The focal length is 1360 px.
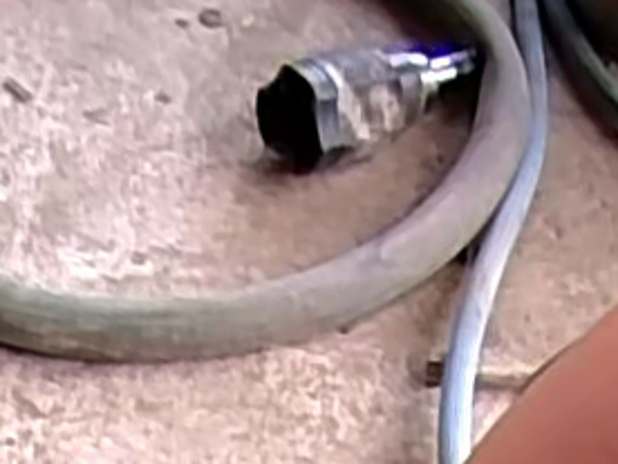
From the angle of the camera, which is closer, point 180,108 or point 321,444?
point 321,444

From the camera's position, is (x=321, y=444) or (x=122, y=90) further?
(x=122, y=90)

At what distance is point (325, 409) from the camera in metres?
0.769

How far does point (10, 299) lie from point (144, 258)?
102mm

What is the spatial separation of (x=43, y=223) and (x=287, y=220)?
0.155 meters

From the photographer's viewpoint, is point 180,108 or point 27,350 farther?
point 180,108

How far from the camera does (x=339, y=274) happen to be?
2.615ft

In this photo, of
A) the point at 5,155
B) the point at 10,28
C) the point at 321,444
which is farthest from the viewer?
the point at 10,28

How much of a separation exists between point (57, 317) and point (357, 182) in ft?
0.757

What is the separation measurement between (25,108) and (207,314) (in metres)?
0.249

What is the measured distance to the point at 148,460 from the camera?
0.735 meters

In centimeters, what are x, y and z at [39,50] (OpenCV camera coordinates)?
(-19.1, -12.9, 96.0)

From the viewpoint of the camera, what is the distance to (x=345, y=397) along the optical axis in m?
0.778

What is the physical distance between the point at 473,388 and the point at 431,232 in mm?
104

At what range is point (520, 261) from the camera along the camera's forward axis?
0.854 metres

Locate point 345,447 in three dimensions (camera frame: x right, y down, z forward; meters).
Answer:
(0.021, 0.119, 0.751)

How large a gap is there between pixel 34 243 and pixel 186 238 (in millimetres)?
95

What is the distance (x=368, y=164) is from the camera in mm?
885

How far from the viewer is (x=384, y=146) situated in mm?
886

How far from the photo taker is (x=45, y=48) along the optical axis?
963 mm

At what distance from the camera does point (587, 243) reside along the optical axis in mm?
873

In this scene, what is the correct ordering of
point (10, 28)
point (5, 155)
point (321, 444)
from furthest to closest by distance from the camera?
1. point (10, 28)
2. point (5, 155)
3. point (321, 444)

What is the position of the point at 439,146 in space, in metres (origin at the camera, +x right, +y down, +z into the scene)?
(0.087, -0.056, 0.924)
